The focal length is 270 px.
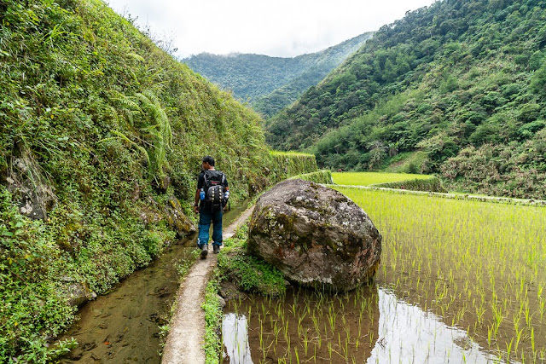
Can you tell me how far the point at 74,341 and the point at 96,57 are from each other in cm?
581

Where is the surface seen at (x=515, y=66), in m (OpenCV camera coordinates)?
(36.56, -17.35, 41.31)

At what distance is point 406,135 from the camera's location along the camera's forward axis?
4775cm

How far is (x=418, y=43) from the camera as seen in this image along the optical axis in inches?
2625

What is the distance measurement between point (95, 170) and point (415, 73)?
70133 mm

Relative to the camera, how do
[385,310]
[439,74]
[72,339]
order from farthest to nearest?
[439,74]
[385,310]
[72,339]

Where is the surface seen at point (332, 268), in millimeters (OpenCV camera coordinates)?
(960, 1409, 4441)

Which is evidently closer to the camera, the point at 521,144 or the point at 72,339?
the point at 72,339

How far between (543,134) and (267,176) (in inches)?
1202

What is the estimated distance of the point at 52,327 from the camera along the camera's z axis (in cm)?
300

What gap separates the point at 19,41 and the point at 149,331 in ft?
14.6

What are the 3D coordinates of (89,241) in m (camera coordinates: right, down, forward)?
(-2.84, 0.92, 4.24)

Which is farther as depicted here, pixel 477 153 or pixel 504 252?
pixel 477 153

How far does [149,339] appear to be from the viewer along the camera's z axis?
320 cm

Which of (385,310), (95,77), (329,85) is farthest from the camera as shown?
(329,85)

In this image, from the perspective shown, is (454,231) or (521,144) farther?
(521,144)

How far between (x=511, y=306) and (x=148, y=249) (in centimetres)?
624

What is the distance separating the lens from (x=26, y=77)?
4031mm

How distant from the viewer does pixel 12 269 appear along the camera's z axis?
111 inches

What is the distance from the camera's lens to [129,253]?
5.01 m

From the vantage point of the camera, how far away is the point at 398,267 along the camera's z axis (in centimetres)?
562

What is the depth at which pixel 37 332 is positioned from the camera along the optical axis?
2809 millimetres

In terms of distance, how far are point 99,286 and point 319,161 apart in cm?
5289
